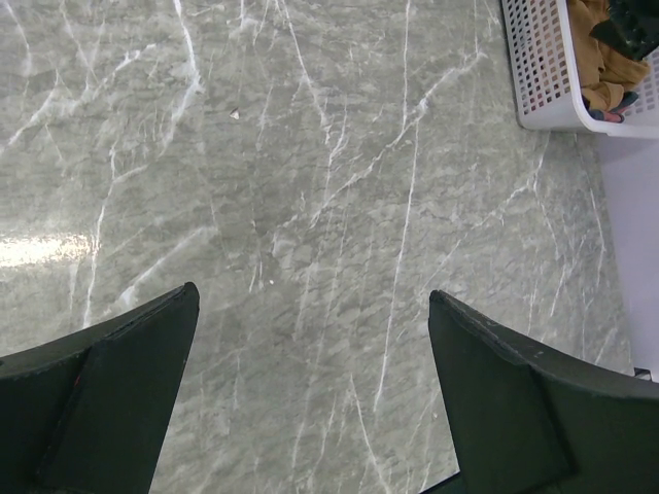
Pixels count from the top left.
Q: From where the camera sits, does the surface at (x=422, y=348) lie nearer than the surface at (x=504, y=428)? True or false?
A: False
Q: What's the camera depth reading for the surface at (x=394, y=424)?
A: About 42.6 cm
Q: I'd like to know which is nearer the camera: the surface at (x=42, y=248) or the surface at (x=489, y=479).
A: The surface at (x=489, y=479)
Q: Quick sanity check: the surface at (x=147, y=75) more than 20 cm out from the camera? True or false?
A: True
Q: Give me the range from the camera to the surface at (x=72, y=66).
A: About 31.4 cm
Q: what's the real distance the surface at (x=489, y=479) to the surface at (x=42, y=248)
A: About 32.6 cm
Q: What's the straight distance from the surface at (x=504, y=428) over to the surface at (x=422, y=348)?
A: About 38.0 cm
